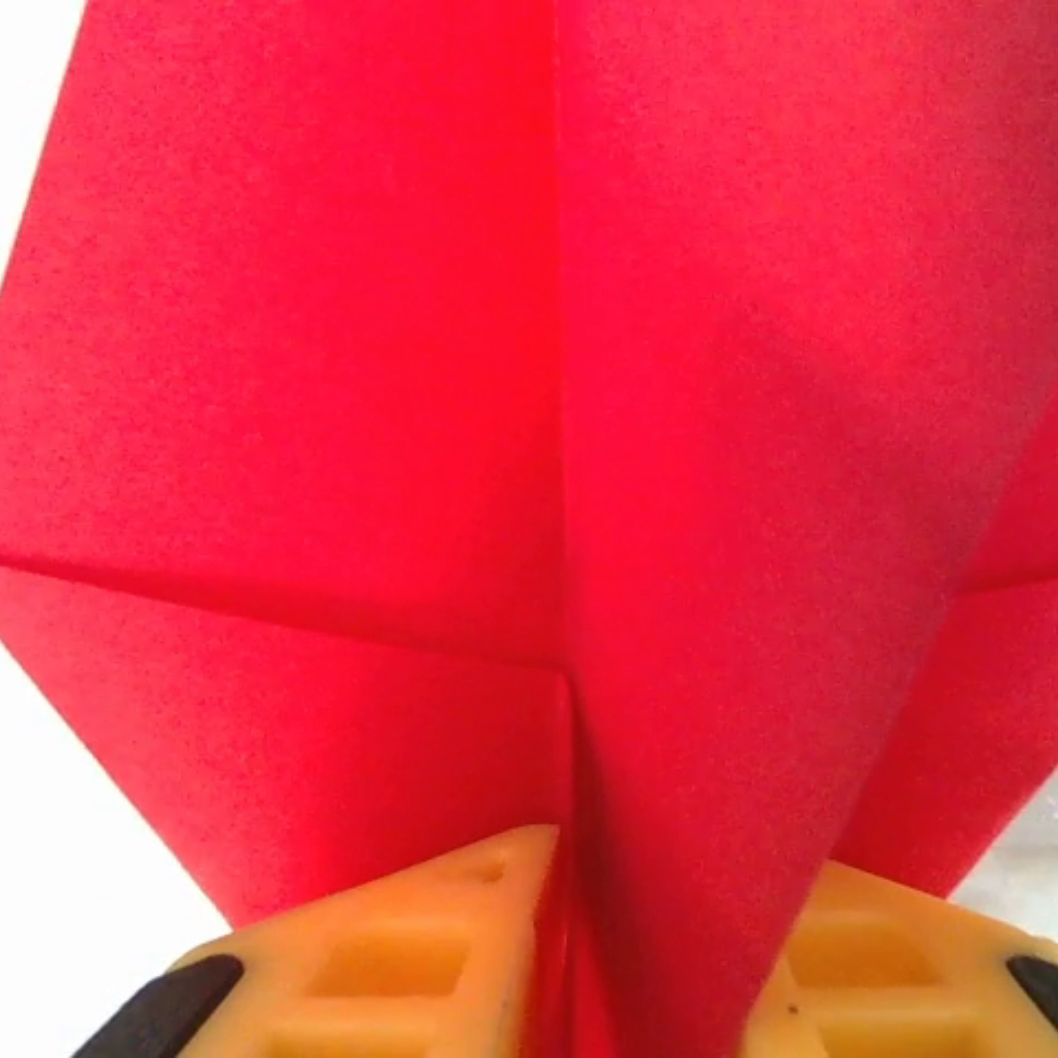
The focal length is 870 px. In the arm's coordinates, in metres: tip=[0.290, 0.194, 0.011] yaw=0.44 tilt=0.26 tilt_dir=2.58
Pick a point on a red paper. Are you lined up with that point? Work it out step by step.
Red paper: at (373, 281)
Spot straight below the gripper: (628, 866)
Gap right in the image ≈ -0.020 m
Gap up in the image ≈ 0.060 m
Image right, in the arm's axes = (cos(yaw), sin(yaw)) = (cos(0.44), sin(0.44)) = (0.905, 0.426)
Image up, in the arm's axes = (-sin(yaw), cos(yaw)) = (-0.426, 0.905)
Move = gap right · image right + gap up · image up = -0.020 · (0.905, 0.426) + 0.060 · (-0.426, 0.905) = (-0.044, 0.046) m
Target = tip + move = (0.290, 0.194) + (-0.044, 0.046) = (0.246, 0.240) m
Distance to move = √((-0.044)² + 0.046²) = 0.064 m
Lined up (within 0.02 m)? 0.064 ≥ 0.02, so no
